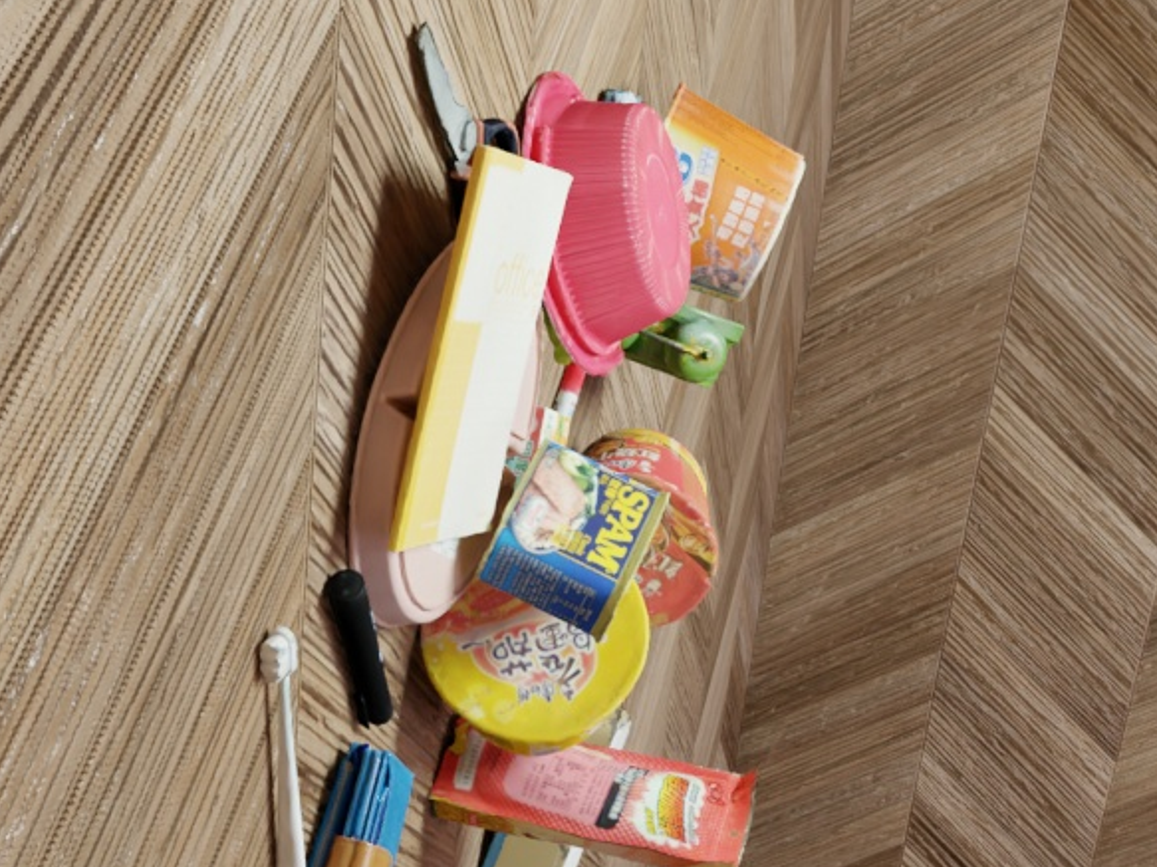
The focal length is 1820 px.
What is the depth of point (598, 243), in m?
1.128
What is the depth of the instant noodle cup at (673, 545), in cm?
141.1
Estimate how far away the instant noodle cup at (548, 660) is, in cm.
114.7
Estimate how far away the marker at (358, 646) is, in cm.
96.5
